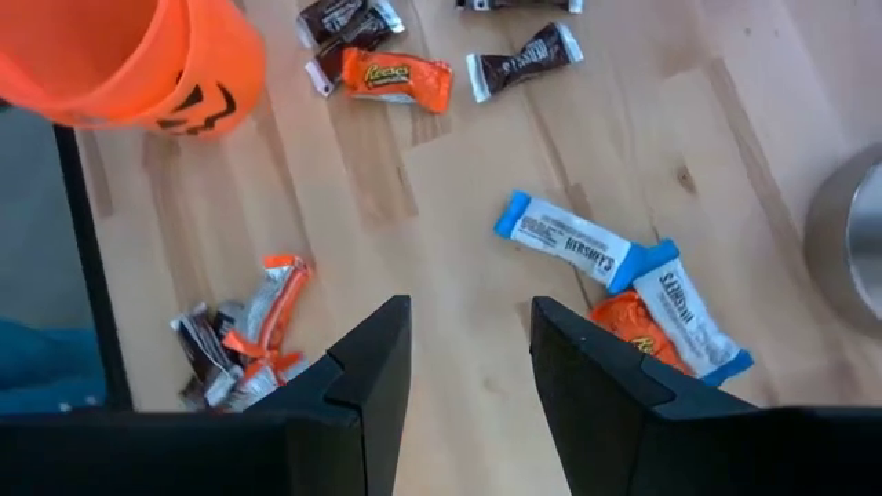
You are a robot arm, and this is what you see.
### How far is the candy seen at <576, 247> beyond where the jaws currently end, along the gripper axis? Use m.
Estimated 0.164 m.

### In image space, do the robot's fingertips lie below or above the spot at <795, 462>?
In the picture, the robot's fingertips are above the spot at <795, 462>.

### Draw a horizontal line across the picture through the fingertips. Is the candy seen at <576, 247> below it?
No.

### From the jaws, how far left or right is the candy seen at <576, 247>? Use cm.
7.5 cm right, approximately.

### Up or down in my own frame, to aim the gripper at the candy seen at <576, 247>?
It's down in the gripper's frame.

